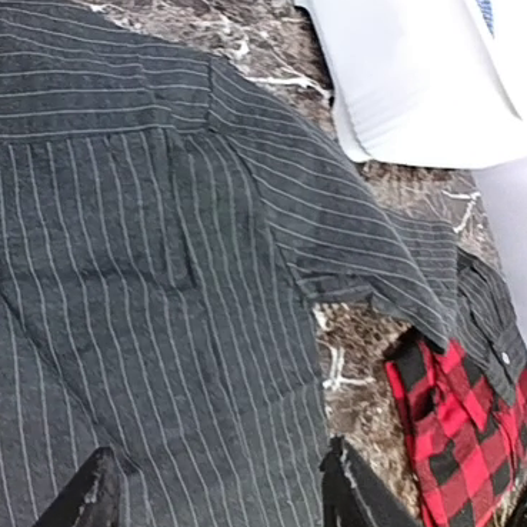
Would the gripper still be short of the pinstripe cloth at 57,240 after advancing 200 millimeters in the direction it points?
A: Yes
B: No
Answer:
B: No
Does the plaid shirt at 470,440 lie left or right of the jaws?
A: left
B: right
Answer:
B: right
In this picture, the pinstripe cloth at 57,240 is left of the gripper or right?
A: left
B: right
Answer:
A: left
